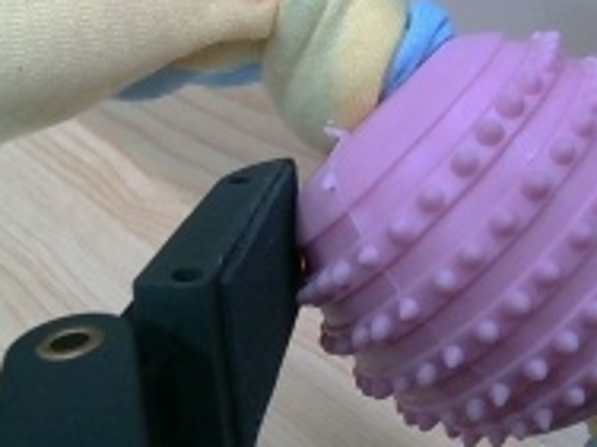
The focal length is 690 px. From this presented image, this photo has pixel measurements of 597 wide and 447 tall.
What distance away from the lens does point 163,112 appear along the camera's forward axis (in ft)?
0.834

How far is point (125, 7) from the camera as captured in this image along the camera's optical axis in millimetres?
89

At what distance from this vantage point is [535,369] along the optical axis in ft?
0.259

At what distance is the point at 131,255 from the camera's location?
230 mm

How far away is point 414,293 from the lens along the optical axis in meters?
0.082

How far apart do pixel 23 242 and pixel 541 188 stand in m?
0.199

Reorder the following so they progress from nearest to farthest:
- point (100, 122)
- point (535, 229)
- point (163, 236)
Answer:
1. point (535, 229)
2. point (163, 236)
3. point (100, 122)

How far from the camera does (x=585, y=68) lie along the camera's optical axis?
84 millimetres

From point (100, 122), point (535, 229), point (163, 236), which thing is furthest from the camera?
point (100, 122)

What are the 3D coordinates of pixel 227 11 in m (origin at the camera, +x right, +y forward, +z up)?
(-0.009, 0.092, 0.028)

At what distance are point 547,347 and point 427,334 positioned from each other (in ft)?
0.048

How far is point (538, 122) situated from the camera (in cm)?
7.9

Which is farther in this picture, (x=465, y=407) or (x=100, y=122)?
(x=100, y=122)

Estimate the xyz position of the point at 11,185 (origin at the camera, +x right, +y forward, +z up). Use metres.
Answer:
(-0.093, 0.251, 0.013)

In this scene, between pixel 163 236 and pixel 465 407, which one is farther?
pixel 163 236

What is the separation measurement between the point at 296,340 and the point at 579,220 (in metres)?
0.137

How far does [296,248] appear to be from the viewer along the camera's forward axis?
0.101m

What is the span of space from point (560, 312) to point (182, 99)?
0.199m

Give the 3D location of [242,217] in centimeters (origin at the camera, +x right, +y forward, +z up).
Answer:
(-0.6, 8.7, 0.1)

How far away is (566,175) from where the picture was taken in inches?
3.01

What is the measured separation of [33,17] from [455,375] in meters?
0.067

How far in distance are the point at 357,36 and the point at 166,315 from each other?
0.146 ft

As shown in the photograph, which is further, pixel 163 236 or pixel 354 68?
pixel 163 236
